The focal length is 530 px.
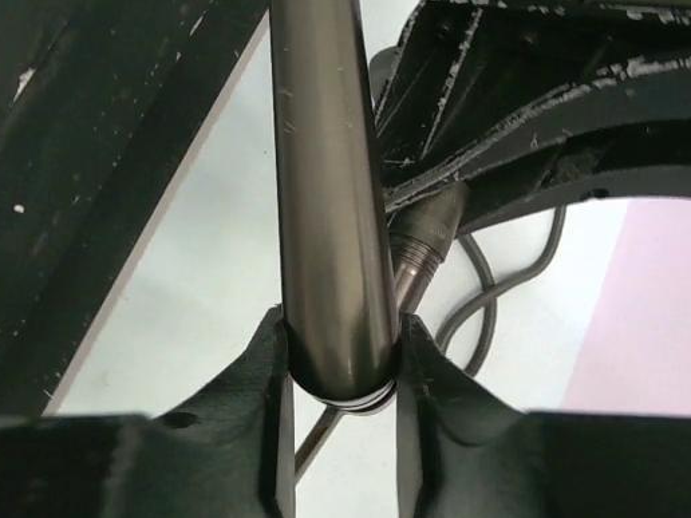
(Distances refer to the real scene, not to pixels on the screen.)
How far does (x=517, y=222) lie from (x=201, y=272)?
16.39 inches

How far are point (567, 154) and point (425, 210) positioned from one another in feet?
0.163

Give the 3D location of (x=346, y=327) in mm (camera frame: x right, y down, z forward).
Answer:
(0, 16, 121)

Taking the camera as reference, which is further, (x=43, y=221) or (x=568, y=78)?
(x=43, y=221)

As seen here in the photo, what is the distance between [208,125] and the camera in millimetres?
350

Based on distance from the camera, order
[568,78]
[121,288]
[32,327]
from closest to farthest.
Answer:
[568,78] → [32,327] → [121,288]

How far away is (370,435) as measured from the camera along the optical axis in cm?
50.6

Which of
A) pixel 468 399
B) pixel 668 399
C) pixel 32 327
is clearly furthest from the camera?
pixel 668 399

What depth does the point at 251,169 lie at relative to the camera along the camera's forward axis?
1.239 feet

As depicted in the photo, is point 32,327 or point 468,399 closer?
point 468,399

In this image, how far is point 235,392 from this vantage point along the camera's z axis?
3.45 inches

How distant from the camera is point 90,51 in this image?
291 mm

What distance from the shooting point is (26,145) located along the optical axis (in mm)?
277

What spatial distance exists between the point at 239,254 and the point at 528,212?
24.7 cm

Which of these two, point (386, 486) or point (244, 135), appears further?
point (386, 486)

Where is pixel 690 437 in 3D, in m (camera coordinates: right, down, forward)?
(0.022, 0.011, 0.033)

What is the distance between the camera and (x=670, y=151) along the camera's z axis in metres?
0.151

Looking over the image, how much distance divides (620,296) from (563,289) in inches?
5.50

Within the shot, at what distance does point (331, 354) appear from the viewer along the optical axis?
0.396 ft

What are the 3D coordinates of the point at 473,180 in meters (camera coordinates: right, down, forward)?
(0.043, -0.027, 0.175)

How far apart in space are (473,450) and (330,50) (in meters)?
0.119

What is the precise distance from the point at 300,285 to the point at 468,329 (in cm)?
50.1

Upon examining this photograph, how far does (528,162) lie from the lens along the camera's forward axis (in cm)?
16.9
